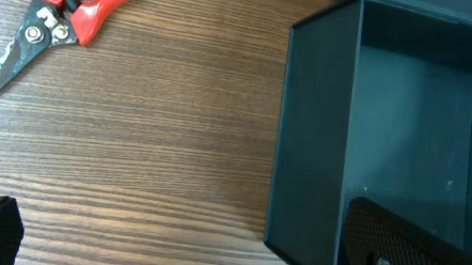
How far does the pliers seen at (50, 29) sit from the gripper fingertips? About 0.188 metres.
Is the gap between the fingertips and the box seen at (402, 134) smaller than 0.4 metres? Yes.
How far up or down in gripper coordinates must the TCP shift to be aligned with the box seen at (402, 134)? 0.097 metres down.
